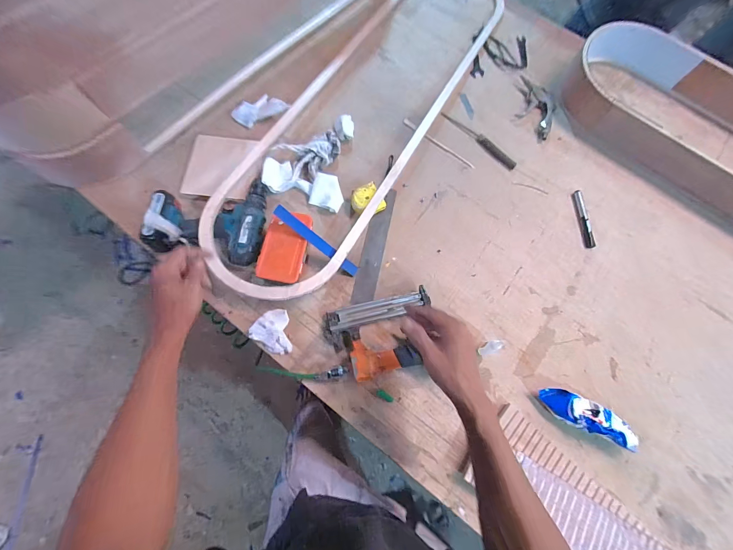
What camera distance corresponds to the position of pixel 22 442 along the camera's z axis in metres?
1.16

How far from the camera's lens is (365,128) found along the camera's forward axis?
792mm

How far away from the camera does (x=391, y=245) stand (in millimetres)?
703

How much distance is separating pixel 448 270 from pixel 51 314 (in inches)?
63.82

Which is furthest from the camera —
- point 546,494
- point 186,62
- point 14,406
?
point 14,406

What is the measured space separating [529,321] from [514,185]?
12.73 inches

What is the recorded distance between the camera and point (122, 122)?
0.63 meters

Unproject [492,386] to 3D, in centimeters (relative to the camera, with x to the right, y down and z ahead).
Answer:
(24.3, 21.5, 62.0)

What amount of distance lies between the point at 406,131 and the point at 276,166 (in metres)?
0.33

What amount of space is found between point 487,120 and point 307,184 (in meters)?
0.49

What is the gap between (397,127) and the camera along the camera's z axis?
795 millimetres

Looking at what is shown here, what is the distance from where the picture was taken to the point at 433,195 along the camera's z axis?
2.436 ft

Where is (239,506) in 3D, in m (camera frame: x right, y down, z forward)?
(-0.472, 0.857, 1.194)

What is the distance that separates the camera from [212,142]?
738 millimetres

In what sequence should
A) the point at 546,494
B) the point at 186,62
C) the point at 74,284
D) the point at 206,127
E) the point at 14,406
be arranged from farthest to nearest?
the point at 74,284
the point at 14,406
the point at 206,127
the point at 186,62
the point at 546,494

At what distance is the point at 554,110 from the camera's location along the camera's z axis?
811 mm

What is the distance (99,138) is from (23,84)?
4.57 inches

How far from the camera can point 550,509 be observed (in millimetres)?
531

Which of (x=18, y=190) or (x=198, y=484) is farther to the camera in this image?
(x=18, y=190)

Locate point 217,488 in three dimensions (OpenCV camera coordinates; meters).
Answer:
(-0.556, 0.796, 1.203)

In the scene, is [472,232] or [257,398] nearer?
[472,232]

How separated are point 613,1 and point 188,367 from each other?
5.962 ft

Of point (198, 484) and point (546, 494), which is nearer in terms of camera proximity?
point (546, 494)
